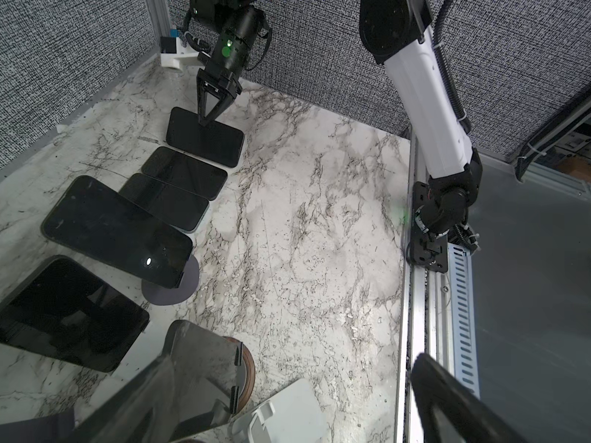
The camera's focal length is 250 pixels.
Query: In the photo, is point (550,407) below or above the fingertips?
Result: Below.
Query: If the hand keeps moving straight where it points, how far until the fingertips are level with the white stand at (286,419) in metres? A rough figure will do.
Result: 0.12 m.
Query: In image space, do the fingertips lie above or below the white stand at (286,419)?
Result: Above.
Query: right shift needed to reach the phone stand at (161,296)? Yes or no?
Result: No.
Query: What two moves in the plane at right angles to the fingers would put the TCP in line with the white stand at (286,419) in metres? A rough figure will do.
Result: 0.00 m left, 0.26 m down.
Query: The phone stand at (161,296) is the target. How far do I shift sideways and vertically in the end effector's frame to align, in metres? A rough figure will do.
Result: 0.19 m left, 0.16 m down.
